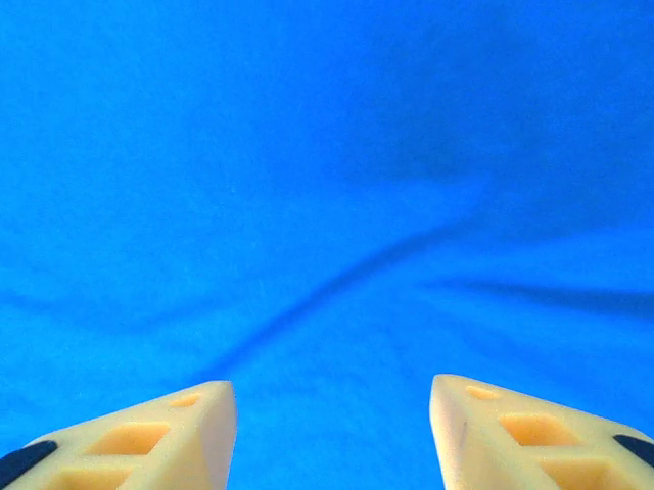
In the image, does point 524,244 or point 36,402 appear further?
point 36,402

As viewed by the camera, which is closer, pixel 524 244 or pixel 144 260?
pixel 524 244

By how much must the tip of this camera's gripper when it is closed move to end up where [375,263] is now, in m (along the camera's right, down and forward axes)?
(0.016, -0.029, 0.055)

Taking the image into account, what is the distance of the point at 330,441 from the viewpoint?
0.17 m

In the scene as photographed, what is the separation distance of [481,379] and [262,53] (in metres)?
0.14

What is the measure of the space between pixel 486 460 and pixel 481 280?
0.09m

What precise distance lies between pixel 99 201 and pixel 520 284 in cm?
17.2

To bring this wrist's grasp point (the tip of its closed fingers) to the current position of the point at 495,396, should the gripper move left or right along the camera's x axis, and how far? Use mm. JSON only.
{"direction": "right", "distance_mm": 32}

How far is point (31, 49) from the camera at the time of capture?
0.16 meters

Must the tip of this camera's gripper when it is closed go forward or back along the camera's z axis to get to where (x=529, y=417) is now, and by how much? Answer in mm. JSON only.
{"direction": "back", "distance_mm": 22}

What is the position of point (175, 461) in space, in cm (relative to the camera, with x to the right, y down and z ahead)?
(-2.4, 3.4, 6.1)

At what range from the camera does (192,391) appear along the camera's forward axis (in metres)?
0.08

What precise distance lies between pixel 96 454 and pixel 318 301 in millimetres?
101

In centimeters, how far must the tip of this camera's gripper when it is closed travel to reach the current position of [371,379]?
7.0

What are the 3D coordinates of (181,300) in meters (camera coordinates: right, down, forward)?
(-0.064, 0.024, 0.173)

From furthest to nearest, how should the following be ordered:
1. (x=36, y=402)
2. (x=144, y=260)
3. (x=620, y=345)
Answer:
(x=36, y=402), (x=144, y=260), (x=620, y=345)

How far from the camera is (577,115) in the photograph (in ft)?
0.41

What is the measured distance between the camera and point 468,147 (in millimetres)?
133

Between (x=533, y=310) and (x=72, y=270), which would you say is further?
(x=72, y=270)

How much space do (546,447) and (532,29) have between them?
4.66 inches

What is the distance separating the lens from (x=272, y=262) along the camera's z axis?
6.24 inches

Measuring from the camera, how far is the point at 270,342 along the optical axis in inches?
6.55

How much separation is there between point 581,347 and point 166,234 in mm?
165

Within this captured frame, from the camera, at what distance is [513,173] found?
0.431 feet

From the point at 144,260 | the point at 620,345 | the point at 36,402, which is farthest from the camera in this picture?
the point at 36,402

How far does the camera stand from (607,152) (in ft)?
0.41

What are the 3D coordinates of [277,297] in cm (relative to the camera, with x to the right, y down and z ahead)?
(-2.1, 2.1, 16.1)
